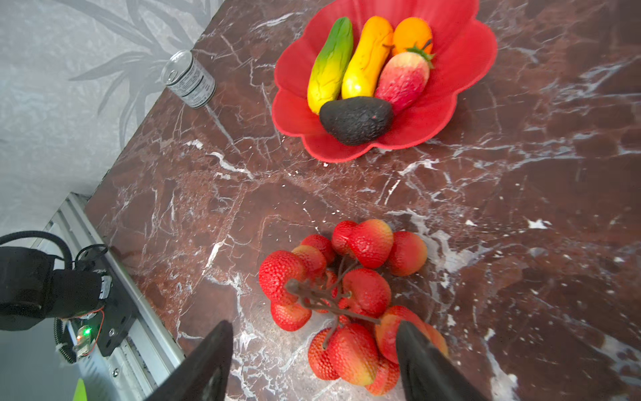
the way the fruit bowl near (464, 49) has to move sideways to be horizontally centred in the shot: left.
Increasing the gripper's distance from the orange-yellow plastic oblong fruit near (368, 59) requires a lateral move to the left.
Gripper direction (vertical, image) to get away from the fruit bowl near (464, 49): down.
